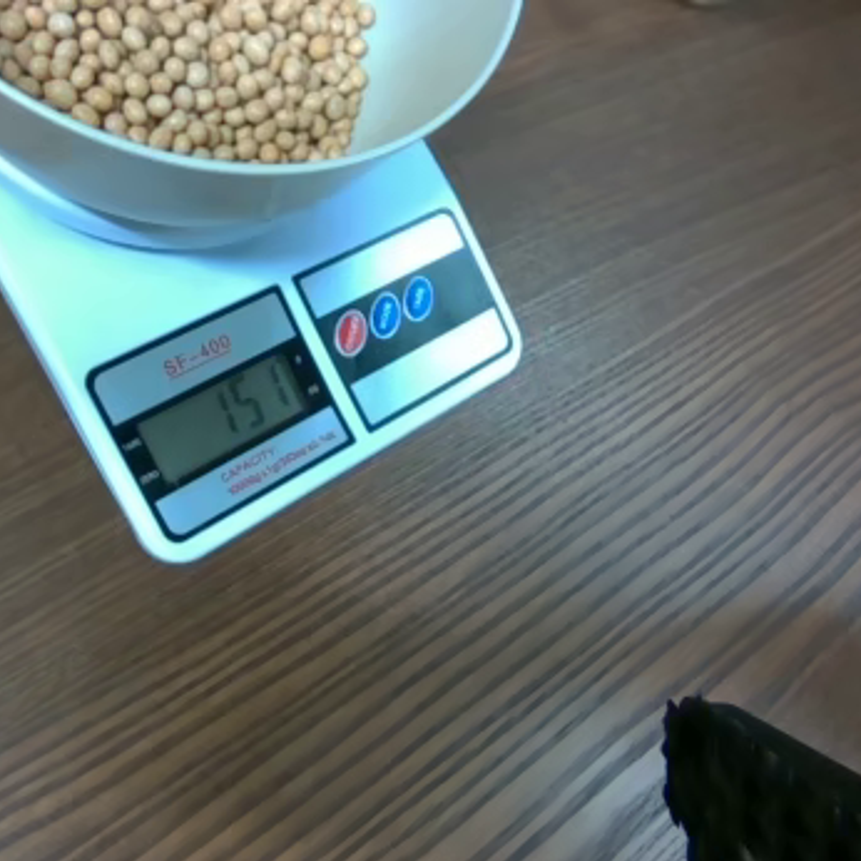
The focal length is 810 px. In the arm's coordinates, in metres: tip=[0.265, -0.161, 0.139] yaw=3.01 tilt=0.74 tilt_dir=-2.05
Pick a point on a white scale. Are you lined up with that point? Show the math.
White scale: pixel (257, 357)
Spot straight below the gripper: (153, 676)
Gap right in the image: about 0.024 m
Gap up in the image: about 0.096 m
Image right, in the arm's axes = (cos(yaw), sin(yaw)) = (cos(3.01), sin(3.01)) = (-0.991, 0.131)
Image up, in the arm's axes = (-sin(yaw), cos(yaw)) = (-0.131, -0.991)
Move = gap right * image right + gap up * image up = 0.024 * (-0.991, 0.131) + 0.096 * (-0.131, -0.991) = (-0.036, -0.092) m
Target = tip + move = (0.265, -0.161) + (-0.036, -0.092) = (0.229, -0.253) m
Length of the move = sqrt((-0.036)^2 + (-0.092)^2) = 0.099 m
Lined up (within 0.02 m)? 0.099 >= 0.02, so no
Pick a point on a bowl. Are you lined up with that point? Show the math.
Bowl: pixel (441, 38)
Spot straight below the gripper: (153, 676)
Gap right in the image: about 0.060 m
Gap up in the image: about 0.174 m
Image right, in the arm's axes = (cos(yaw), sin(yaw)) = (cos(3.01), sin(3.01)) = (-0.991, 0.131)
Image up, in the arm's axes = (-sin(yaw), cos(yaw)) = (-0.131, -0.991)
Move = gap right * image right + gap up * image up = 0.060 * (-0.991, 0.131) + 0.174 * (-0.131, -0.991) = (-0.082, -0.165) m
Target = tip + move = (0.265, -0.161) + (-0.082, -0.165) = (0.183, -0.326) m
Length of the move = sqrt((-0.082)^2 + (-0.165)^2) = 0.184 m
Lined up (within 0.02 m)? 0.184 >= 0.02, so no
